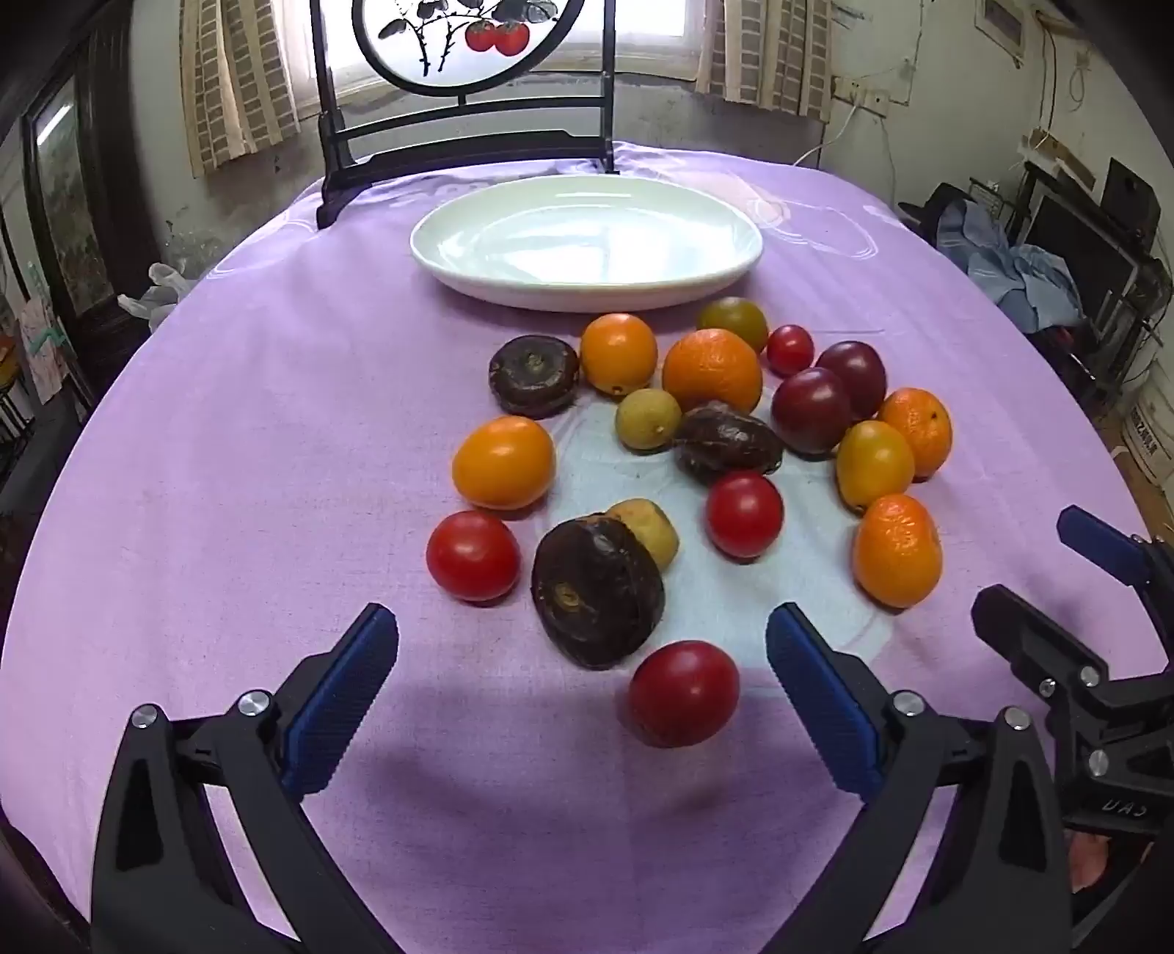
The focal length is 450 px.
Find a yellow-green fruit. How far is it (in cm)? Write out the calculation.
Location: (637, 514)
Edges: (624, 501), (675, 555)
Size in the image = √((675 − 624)² + (555 − 501)²) = 74 px
Physical size ≈ 2.5 cm
Depth = focal length × physical size ÷ size in the image = 450 × 2.5 ÷ 74 = 15.2 cm
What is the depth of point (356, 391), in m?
0.216
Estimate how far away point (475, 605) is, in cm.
14.9
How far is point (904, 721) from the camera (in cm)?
5.7
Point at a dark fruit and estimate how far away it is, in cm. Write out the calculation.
Location: (596, 588)
Edges: (554, 527), (636, 650)
Size in the image = √((636 − 554)² + (650 − 527)²) = 148 px
Physical size ≈ 4.2 cm
Depth = focal length × physical size ÷ size in the image = 450 × 4.2 ÷ 148 = 12.8 cm
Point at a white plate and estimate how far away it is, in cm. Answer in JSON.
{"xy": [548, 243], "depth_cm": 31.4}
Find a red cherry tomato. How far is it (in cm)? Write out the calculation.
Location: (475, 558)
Edges: (440, 523), (508, 591)
Size in the image = √((508 − 440)² + (591 − 523)²) = 96 px
Physical size ≈ 3.1 cm
Depth = focal length × physical size ÷ size in the image = 450 × 3.1 ÷ 96 = 14.5 cm
